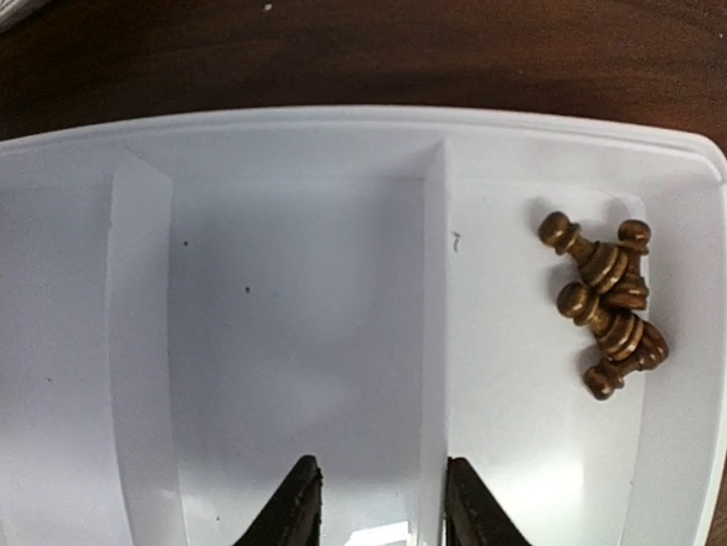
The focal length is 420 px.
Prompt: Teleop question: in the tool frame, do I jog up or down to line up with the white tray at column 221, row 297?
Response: Shift up.

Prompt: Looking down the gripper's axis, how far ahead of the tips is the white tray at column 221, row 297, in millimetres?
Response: 39 mm in the pointing direction.

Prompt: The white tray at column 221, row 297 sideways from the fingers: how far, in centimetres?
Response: That's 4.9 cm left.

